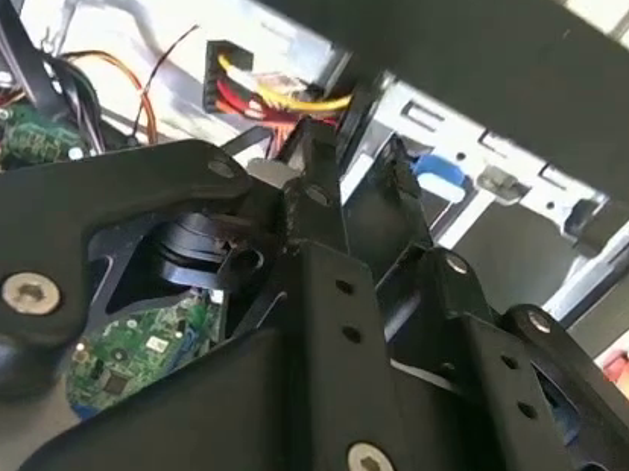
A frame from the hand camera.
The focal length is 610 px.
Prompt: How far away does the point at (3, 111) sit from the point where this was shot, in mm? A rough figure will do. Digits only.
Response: 320

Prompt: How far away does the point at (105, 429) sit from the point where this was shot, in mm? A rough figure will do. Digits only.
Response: 62

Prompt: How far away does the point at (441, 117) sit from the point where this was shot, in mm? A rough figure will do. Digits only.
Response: 164

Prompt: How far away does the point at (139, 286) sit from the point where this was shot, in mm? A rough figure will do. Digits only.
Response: 102

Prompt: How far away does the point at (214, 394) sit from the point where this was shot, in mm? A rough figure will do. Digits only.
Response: 72

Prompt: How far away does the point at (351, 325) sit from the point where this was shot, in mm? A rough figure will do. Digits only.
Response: 83

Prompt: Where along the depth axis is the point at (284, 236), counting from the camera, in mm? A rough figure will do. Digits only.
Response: 107

